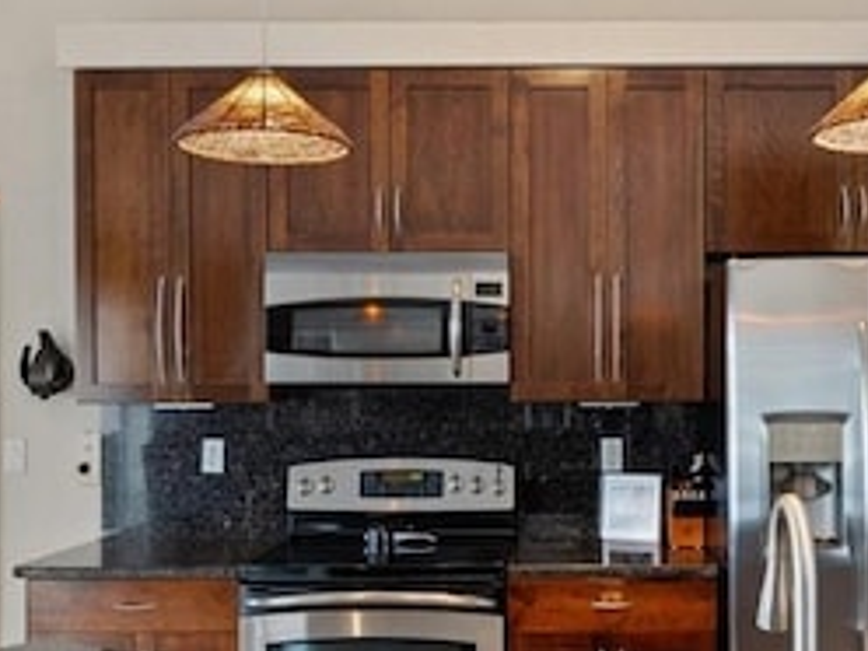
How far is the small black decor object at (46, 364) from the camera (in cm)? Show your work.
Opposite edges: (24, 344), (65, 393)
True size ≈ 20.1 cm
Size in pixels = √((65 − 24)² + (393 − 344)²) = 64 px
Focal length ≈ 1310 px
Depth = focal length × true size / size in pixels = 1310 × 20.1 / 64 = 411.4 cm
